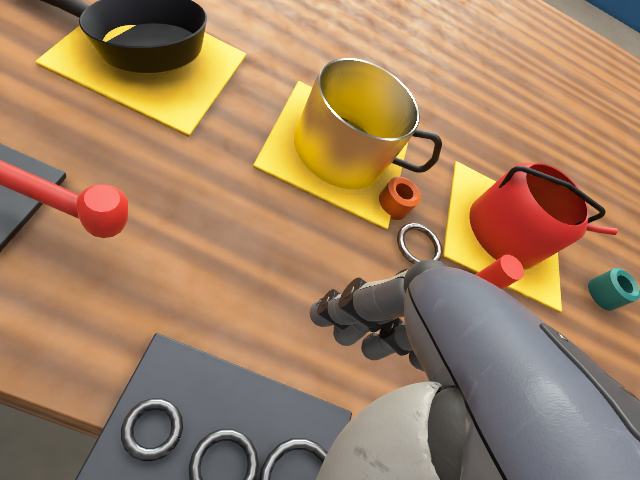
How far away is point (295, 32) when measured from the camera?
1.956 feet

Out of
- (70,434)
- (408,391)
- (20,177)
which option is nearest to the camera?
(408,391)

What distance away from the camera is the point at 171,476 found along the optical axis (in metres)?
0.288

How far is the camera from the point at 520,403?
7.9cm

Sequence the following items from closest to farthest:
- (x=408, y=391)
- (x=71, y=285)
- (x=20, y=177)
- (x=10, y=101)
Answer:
(x=408, y=391)
(x=20, y=177)
(x=71, y=285)
(x=10, y=101)

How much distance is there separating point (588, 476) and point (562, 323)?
498mm

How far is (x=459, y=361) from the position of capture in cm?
9.6

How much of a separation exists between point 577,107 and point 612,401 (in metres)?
0.860

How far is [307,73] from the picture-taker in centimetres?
56.1

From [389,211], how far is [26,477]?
990 mm

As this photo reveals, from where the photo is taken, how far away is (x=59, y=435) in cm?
97.5

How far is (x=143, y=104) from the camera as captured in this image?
0.437 m

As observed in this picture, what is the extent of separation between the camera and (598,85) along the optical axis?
0.862 m

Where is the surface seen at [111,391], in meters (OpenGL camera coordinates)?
(-0.149, -0.108, -0.307)

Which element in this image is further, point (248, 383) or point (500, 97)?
point (500, 97)

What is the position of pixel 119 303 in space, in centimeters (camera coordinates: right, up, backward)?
(-15.8, -5.0, -33.9)

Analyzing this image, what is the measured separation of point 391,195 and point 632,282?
327mm

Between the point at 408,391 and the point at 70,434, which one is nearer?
the point at 408,391

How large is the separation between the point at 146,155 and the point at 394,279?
34.0 centimetres

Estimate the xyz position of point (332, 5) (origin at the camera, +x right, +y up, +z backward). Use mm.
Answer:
(19, 361, -664)

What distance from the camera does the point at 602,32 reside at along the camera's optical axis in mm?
3497

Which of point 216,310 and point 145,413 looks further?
point 216,310

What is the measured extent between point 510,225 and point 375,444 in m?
0.427
